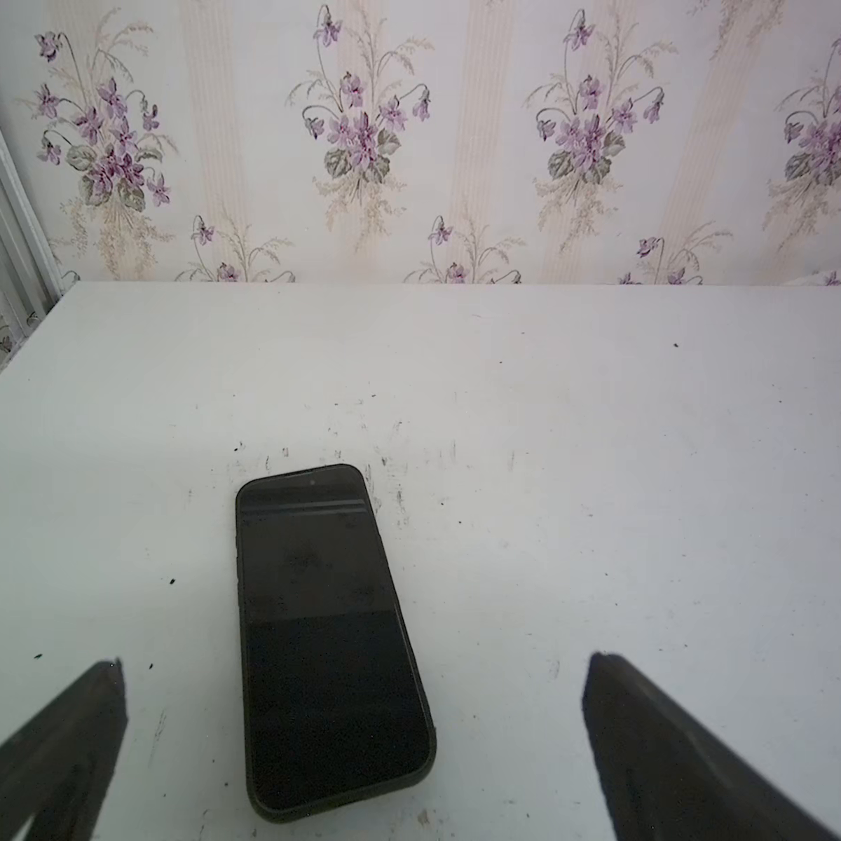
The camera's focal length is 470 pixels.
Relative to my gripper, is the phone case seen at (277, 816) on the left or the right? Left.
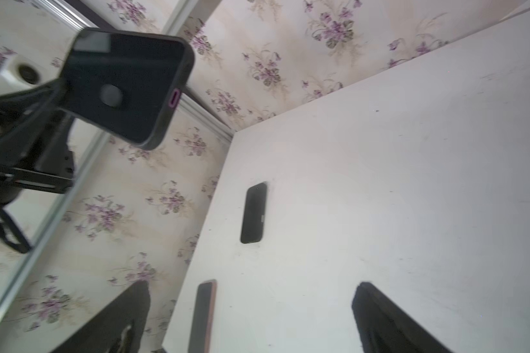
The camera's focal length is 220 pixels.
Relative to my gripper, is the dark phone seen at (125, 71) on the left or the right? Left.
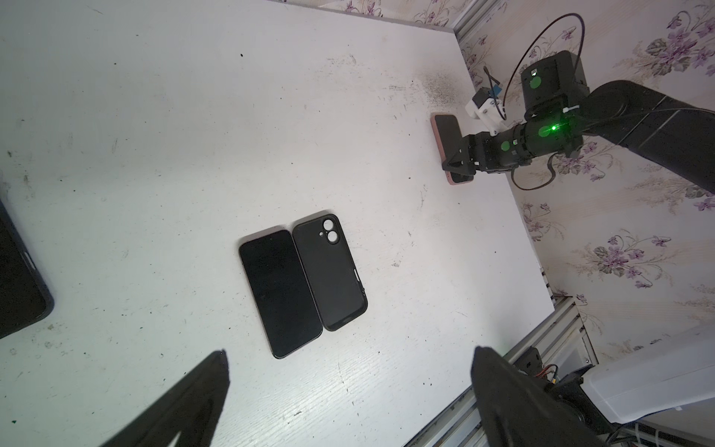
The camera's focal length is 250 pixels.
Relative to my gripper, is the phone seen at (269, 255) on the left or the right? Left.
